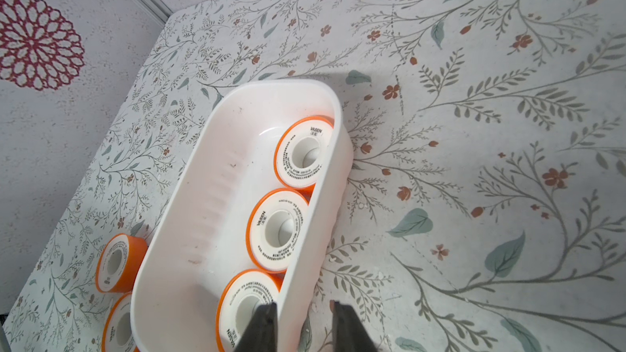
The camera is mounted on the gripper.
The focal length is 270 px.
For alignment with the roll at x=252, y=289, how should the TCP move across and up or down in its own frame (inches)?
left by 1.8 inches, then down by 4.0 inches
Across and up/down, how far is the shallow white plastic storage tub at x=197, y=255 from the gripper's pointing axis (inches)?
left by 4.7 inches, then down by 4.9 inches
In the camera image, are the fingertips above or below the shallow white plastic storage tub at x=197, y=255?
below
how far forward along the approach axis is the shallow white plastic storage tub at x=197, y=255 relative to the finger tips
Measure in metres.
approximately 0.162 metres
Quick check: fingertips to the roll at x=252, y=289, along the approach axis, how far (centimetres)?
approximately 10.1 centimetres
